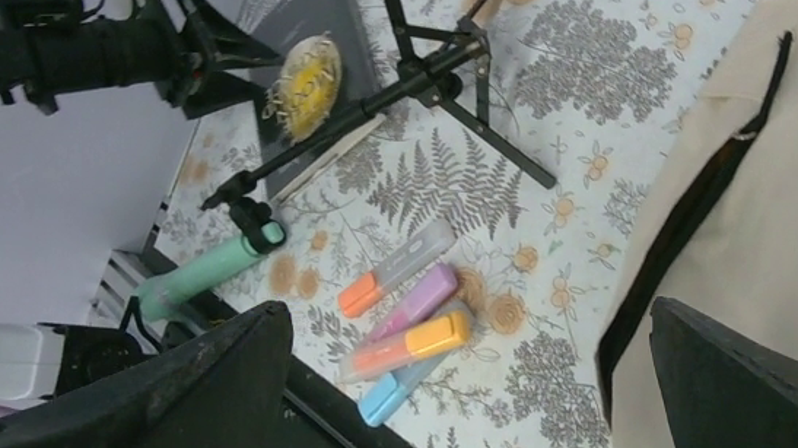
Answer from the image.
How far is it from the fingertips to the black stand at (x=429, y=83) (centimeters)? 32.0 centimeters.
